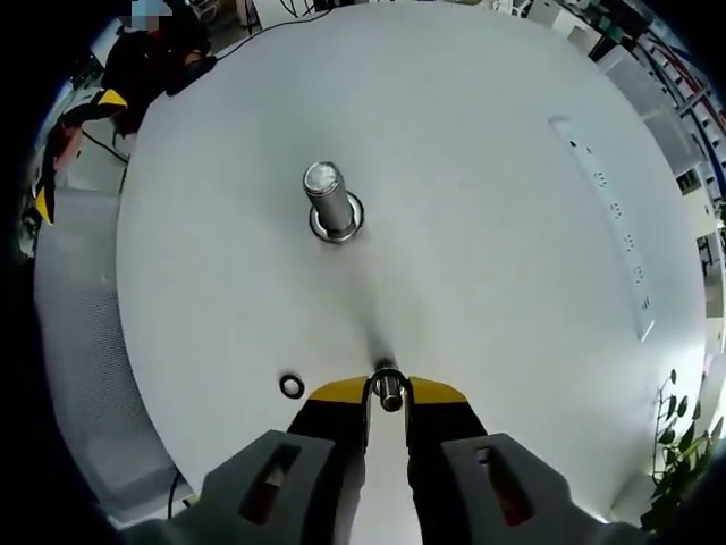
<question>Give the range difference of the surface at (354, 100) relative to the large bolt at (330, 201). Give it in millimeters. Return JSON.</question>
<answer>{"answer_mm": 79}</answer>
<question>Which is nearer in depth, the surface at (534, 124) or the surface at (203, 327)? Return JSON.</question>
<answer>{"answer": "surface at (203, 327)"}</answer>
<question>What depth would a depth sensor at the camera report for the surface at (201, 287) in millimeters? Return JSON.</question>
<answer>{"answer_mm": 165}</answer>
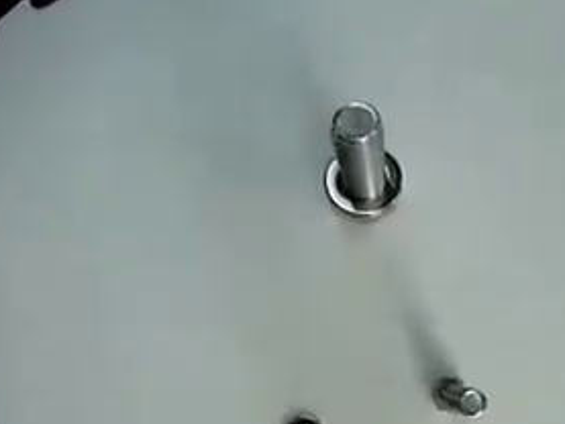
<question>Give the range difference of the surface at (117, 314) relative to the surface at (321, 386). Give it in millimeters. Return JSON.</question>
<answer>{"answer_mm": 41}</answer>
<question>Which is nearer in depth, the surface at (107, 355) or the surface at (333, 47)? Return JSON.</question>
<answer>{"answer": "surface at (107, 355)"}</answer>
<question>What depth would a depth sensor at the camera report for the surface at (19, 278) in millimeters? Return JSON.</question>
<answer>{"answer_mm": 261}</answer>
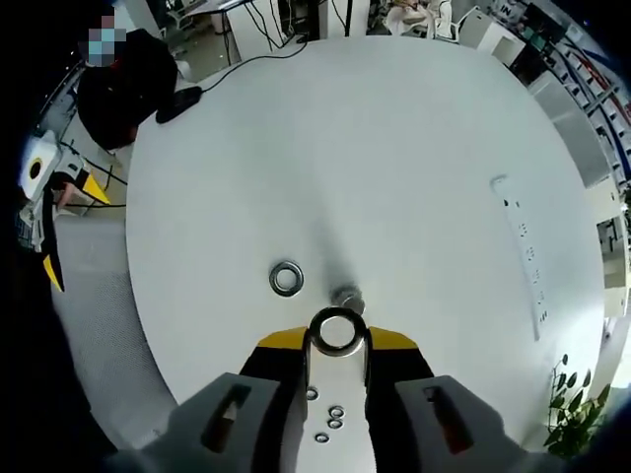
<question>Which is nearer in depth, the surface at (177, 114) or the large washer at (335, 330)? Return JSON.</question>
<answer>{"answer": "large washer at (335, 330)"}</answer>
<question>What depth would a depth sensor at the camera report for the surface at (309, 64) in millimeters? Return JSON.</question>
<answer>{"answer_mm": 286}</answer>
